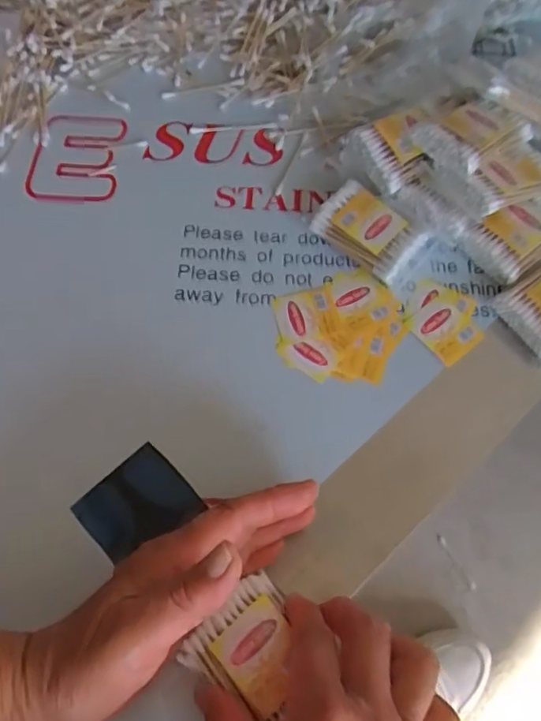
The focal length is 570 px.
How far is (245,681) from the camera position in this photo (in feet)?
0.925

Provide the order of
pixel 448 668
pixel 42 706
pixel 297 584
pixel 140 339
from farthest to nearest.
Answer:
pixel 448 668, pixel 140 339, pixel 297 584, pixel 42 706

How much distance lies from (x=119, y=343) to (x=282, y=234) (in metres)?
0.144

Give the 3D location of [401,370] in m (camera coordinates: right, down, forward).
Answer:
(0.087, 0.007, 0.378)

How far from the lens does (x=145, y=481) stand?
0.342m

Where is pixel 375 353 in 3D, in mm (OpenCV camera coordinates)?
(71, -5, 386)

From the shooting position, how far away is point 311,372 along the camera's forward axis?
38.0 centimetres

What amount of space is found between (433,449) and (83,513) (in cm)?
21.5

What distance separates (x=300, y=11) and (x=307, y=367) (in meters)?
0.331

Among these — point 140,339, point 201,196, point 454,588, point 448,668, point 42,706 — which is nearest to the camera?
point 42,706

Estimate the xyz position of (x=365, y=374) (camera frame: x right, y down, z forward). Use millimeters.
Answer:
(63, 9, 379)

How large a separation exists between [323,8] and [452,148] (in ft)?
0.694

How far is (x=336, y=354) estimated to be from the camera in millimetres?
383

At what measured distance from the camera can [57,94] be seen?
488 millimetres

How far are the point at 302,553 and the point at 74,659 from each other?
136mm

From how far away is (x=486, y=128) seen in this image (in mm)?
413

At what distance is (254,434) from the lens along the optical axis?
1.179ft

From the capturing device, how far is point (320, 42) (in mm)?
488

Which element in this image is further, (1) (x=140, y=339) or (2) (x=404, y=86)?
(2) (x=404, y=86)

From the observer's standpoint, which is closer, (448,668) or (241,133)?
(241,133)

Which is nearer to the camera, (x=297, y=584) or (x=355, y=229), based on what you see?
(x=297, y=584)

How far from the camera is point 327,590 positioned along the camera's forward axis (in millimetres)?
308

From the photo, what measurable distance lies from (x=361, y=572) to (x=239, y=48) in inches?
17.80
